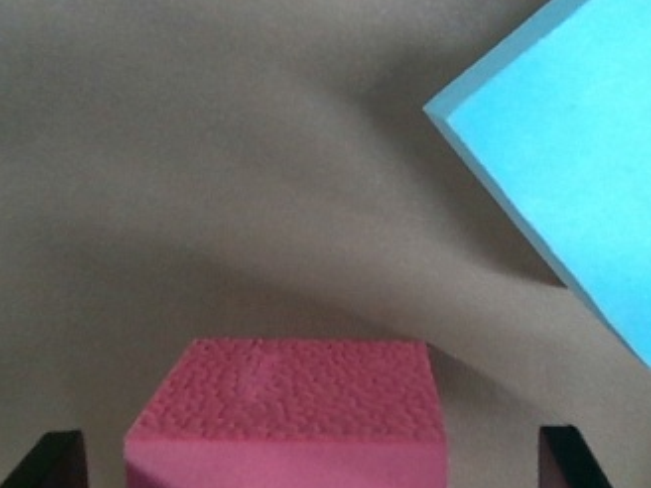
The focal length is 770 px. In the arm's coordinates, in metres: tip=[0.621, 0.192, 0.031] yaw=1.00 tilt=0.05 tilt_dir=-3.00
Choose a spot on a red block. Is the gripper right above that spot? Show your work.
Red block: at (284, 487)
Where the gripper would land: (315, 439)
Error right in the picture ≈ -0.003 m
Error up in the picture ≈ 0.003 m
Picture right, in the arm's axes = (cos(yaw), sin(yaw)) = (cos(1.00), sin(1.00)) = (0.540, 0.841)
Picture up, in the arm's axes = (-sin(yaw), cos(yaw)) = (-0.841, 0.540)
Move = error right × picture right + error up × picture up = -0.003 × (0.540, 0.841) + 0.003 × (-0.841, 0.540) = (-0.004, -0.001) m
New position = tip + move = (0.621, 0.192) + (-0.004, -0.001) = (0.617, 0.191) m
Distance to move = √((-0.004)² + (-0.001)²) = 0.004 m
Lined up (within 0.02 m)? 0.004 < 0.02, so yes
